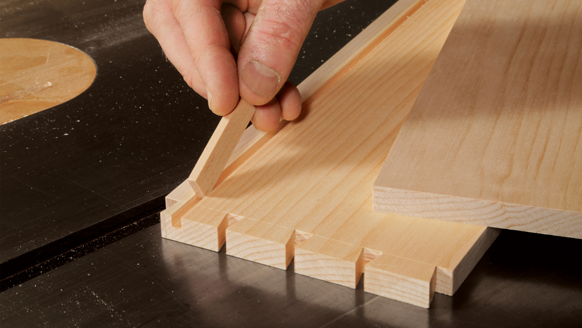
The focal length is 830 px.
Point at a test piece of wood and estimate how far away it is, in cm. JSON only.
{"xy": [219, 148], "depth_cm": 36.3}
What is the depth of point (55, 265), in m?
0.349
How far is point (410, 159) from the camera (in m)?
0.350
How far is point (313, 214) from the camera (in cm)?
34.3
